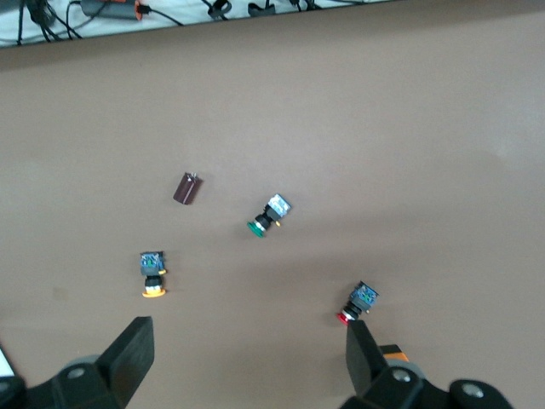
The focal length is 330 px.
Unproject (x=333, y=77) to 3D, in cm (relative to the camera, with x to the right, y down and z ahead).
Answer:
(10.2, -22.4, 57.1)

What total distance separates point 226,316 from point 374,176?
37.0 centimetres

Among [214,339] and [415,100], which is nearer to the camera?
[415,100]

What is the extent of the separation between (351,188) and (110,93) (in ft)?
1.52

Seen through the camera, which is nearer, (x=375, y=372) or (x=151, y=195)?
(x=375, y=372)

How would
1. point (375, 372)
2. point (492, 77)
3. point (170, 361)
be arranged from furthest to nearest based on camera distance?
point (170, 361) > point (492, 77) > point (375, 372)

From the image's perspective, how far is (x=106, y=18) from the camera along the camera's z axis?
57.5 centimetres

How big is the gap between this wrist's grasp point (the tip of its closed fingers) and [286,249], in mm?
434

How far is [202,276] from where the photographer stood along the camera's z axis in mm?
605

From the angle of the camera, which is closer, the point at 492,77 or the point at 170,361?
the point at 492,77

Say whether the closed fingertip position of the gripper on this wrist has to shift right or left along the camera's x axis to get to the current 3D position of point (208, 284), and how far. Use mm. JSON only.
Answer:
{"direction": "left", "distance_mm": 111}

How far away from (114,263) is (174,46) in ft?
1.34

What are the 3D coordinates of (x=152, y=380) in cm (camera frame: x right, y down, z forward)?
(-23.2, 33.3, 62.3)

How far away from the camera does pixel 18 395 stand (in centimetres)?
9.8

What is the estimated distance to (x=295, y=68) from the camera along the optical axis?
0.57 meters

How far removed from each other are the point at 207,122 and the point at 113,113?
6.73 inches

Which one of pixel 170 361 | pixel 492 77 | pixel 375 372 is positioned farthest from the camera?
pixel 170 361

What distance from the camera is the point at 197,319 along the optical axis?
0.61 m

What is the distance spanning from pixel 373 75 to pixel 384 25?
85 mm

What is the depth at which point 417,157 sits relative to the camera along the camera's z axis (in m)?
0.58

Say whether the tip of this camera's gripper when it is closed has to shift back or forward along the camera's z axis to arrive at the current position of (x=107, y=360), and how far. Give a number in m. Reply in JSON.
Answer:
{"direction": "back", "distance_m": 0.050}

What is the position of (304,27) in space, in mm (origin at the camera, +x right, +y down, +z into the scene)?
(51, -308, 567)

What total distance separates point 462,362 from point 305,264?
1.127 ft

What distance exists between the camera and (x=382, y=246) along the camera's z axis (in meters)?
0.59

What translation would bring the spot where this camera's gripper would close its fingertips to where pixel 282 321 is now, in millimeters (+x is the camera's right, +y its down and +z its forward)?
(25, 154, 442)

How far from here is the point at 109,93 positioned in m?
0.59

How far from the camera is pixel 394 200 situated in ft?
1.91
